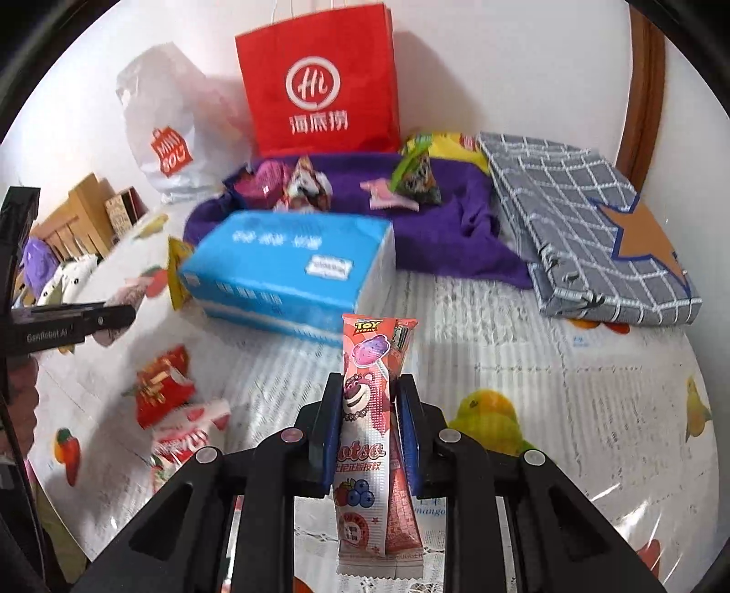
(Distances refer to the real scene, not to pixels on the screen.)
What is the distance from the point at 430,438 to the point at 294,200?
0.244 metres

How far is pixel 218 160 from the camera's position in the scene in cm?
37.7

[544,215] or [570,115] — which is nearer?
[544,215]

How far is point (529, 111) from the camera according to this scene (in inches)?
13.55

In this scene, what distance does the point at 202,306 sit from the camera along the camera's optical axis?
213mm

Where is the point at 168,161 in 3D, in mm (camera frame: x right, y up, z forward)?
(-363, 268, 358)

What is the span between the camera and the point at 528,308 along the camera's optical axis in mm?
207

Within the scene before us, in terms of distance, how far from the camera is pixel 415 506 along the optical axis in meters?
0.119

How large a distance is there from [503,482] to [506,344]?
143mm

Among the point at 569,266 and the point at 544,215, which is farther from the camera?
the point at 544,215

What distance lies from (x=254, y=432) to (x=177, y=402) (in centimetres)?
5.9

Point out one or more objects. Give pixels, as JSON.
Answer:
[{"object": "purple towel", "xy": [456, 219]}]

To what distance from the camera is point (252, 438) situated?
152 millimetres

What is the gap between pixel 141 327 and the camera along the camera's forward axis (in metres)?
0.222

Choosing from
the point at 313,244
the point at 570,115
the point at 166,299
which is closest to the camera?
the point at 313,244

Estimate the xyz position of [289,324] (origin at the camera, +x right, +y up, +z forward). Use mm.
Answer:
(-55, -10, 187)

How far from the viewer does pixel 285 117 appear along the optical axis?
0.344 metres

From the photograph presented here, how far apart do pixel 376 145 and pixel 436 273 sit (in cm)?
24.5
